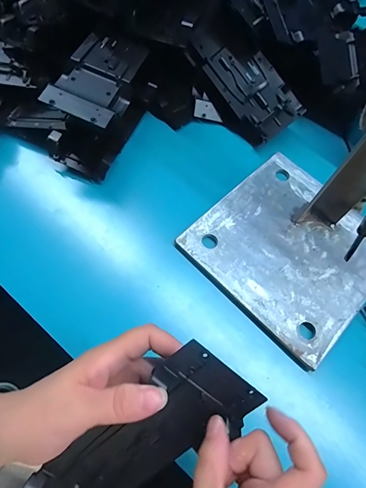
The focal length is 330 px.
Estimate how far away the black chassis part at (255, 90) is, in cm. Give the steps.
Endpoints: (202, 35), (277, 134)
Real size ~ 16.0 cm
Size in the image = sqrt((277 - 202)**2 + (134 - 35)**2) = 124 px
Distance = focal length * real size / size in the image = 330 * 16.0 / 124 = 42.6 cm
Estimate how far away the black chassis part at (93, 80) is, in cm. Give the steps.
Endpoints: (121, 38), (85, 121)
Real size ~ 9.8 cm
Size in the image = sqrt((121 - 85)**2 + (121 - 38)**2) = 90 px
Distance = focal length * real size / size in the image = 330 * 9.8 / 90 = 35.9 cm
